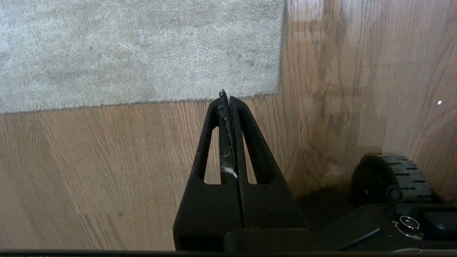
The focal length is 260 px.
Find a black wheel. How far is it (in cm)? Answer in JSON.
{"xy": [387, 181], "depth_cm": 45.3}
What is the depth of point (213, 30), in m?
0.434
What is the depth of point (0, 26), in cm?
44.6
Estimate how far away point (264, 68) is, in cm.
45.6
